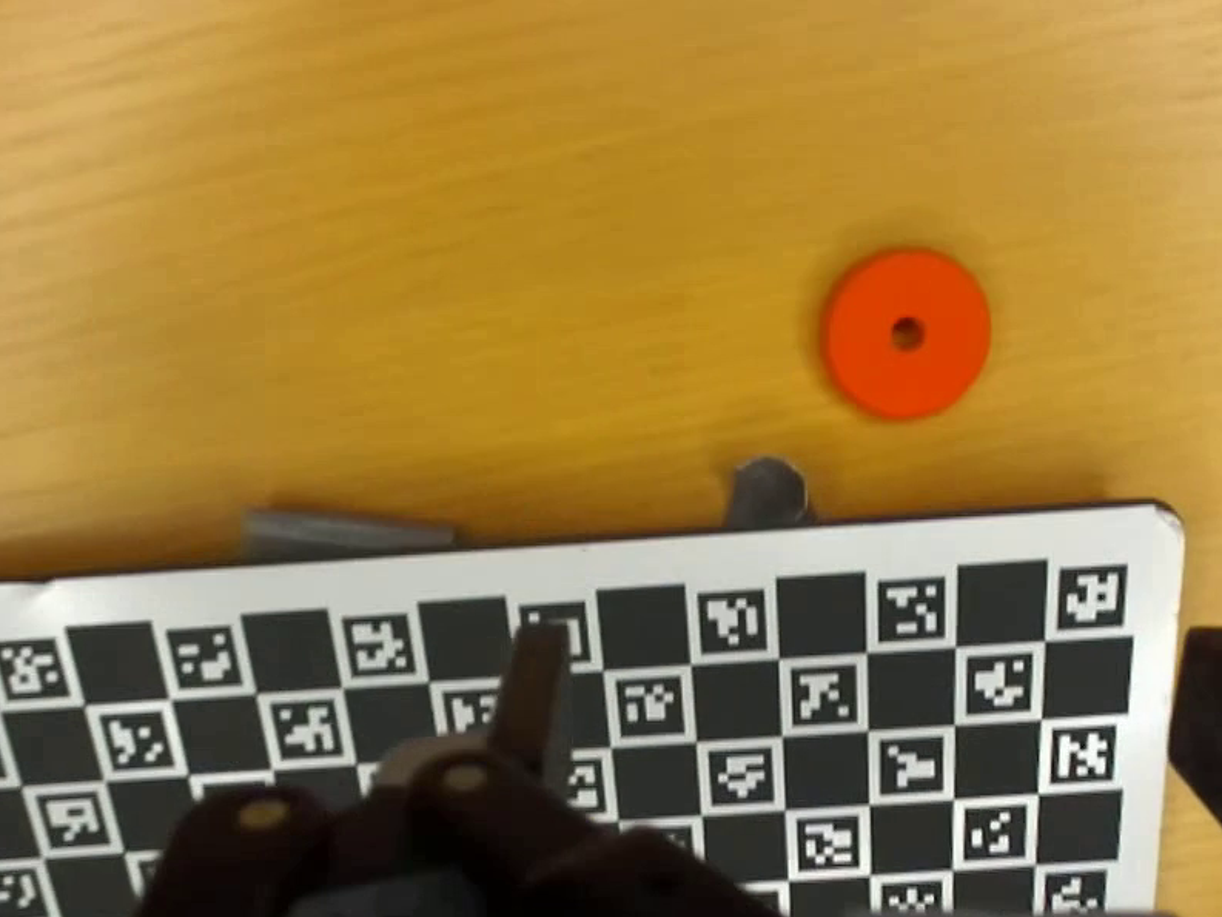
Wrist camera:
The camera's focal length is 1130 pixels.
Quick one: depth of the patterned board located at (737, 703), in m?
0.26 m.

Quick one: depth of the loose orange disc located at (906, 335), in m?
0.25 m.

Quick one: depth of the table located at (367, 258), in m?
0.25 m.

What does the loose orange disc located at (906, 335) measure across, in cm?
4 cm.

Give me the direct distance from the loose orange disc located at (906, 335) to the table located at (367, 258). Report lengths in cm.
12 cm.

